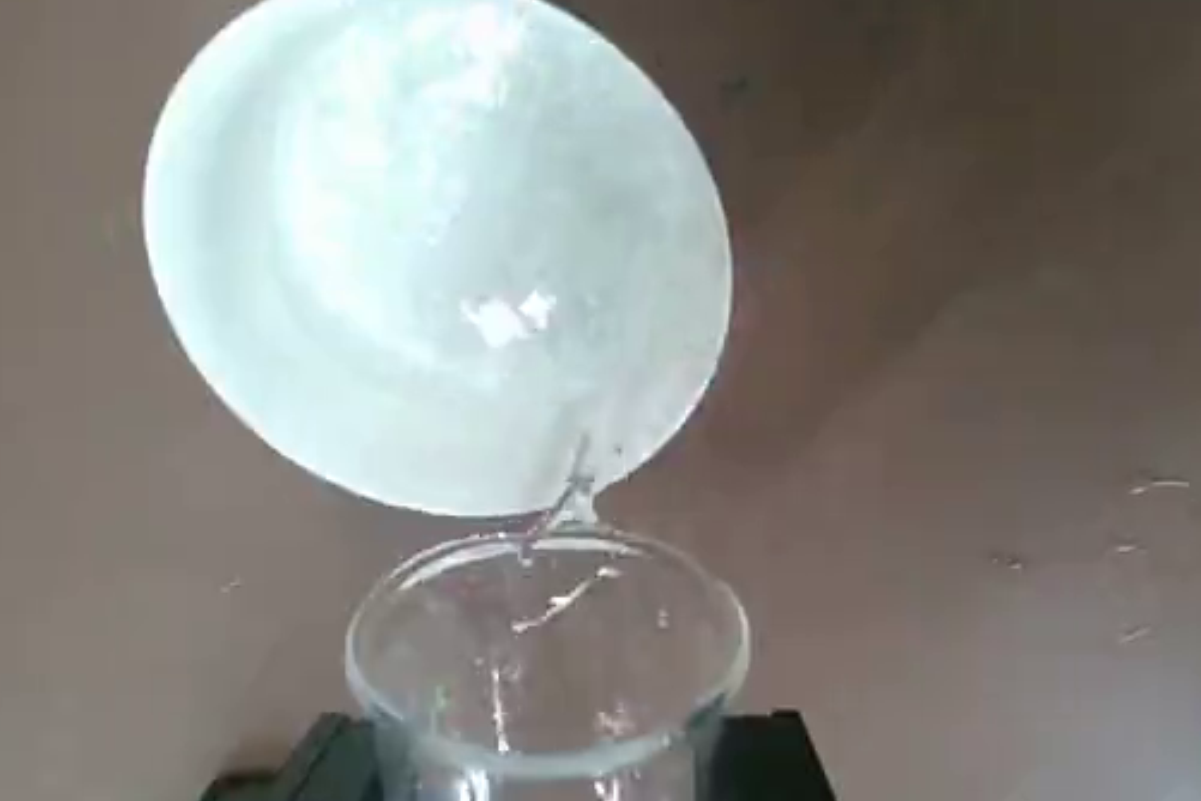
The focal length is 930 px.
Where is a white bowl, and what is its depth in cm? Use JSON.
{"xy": [439, 253], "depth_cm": 21.6}
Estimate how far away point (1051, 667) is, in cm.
30.7
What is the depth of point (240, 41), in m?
0.161
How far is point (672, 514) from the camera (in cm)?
27.7
